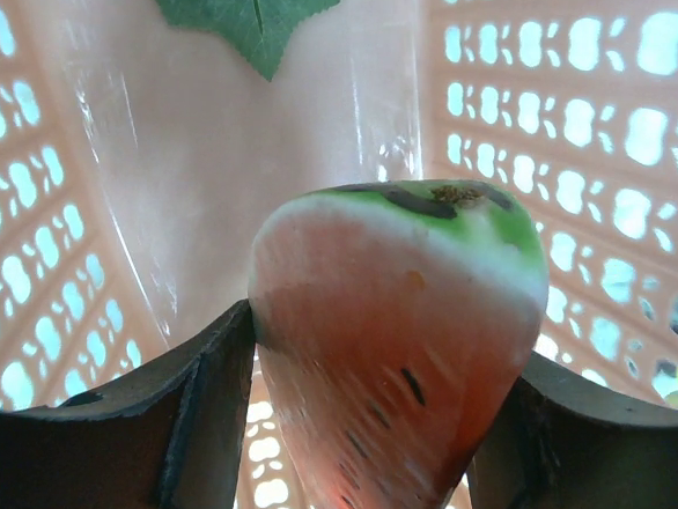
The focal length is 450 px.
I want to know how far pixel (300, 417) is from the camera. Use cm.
about 12.4 cm
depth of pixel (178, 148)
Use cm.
about 19.8 cm
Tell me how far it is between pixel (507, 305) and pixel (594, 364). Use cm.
about 10.7 cm
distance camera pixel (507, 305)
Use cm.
about 7.3 cm
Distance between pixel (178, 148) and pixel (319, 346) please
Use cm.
about 13.3 cm
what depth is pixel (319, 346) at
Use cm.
about 10.3 cm
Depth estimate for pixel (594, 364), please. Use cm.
about 15.4 cm
